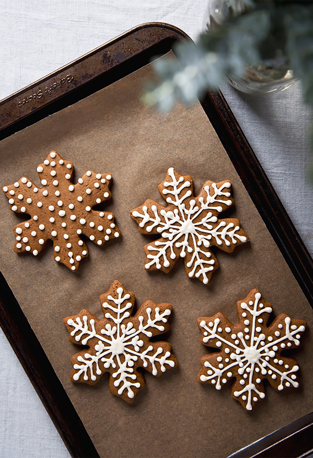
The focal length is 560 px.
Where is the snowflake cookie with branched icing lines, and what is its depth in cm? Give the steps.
Position in the image: (250, 350)
Edges: (215, 386), (284, 314)
Apparent size = √((284 − 215)² + (386 − 314)²) = 100 px
Physical size ≈ 8.6 cm
Distance from the camera = focal length × physical size / apparent size = 560 × 8.6 / 100 = 48.2 cm
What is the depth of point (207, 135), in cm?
48.6
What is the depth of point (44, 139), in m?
0.490
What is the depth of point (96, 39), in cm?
51.1
